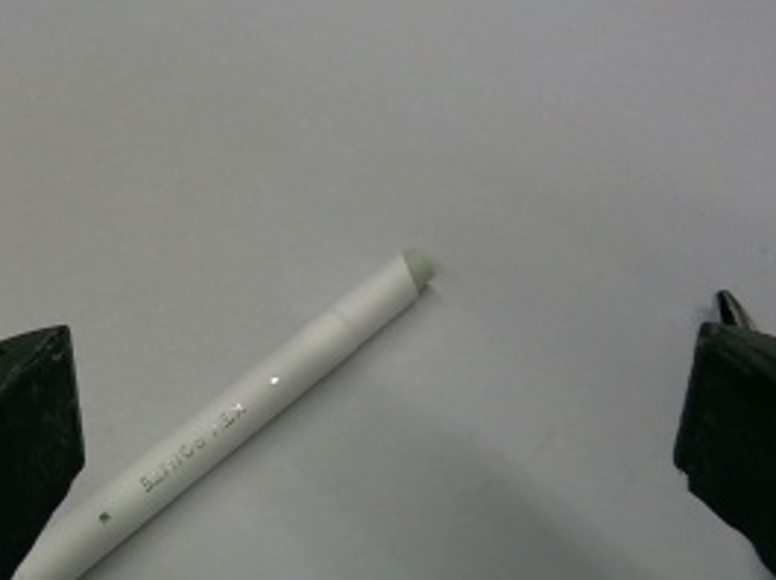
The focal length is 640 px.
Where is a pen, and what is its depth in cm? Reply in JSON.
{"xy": [71, 546], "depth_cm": 14.7}
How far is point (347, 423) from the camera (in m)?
0.15
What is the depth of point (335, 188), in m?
0.20
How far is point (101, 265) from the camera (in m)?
0.19
